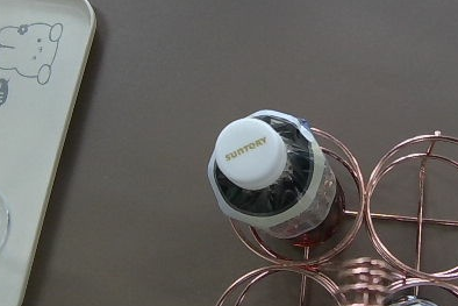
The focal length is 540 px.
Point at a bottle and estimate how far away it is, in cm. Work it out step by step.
Location: (273, 180)
Endpoints: (222, 209), (324, 158)
Size in the image = √((324 − 222)² + (209 − 158)²) = 114 px
Actual size ≈ 6.5 cm
Distance from the camera = focal length × actual size ÷ size in the image = 540 × 6.5 ÷ 114 = 30.8 cm
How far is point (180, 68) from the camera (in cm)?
48.2
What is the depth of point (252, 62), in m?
0.48
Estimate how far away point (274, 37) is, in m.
0.48
